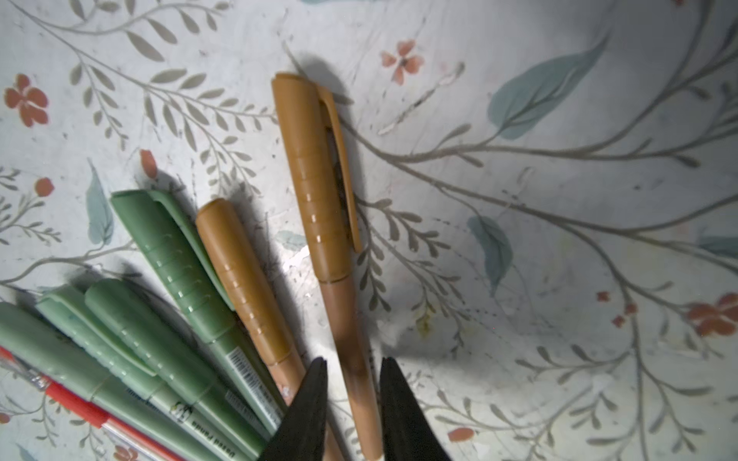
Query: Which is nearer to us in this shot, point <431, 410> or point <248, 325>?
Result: point <431, 410>
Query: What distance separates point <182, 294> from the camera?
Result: approximately 9.2 centimetres
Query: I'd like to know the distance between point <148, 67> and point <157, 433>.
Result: approximately 14.3 centimetres
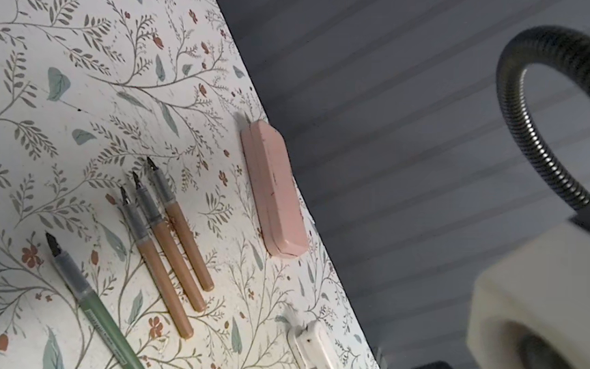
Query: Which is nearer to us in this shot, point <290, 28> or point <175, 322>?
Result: point <175, 322>
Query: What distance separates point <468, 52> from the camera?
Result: approximately 67.0 centimetres
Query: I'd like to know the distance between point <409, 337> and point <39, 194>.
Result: approximately 66.0 centimetres
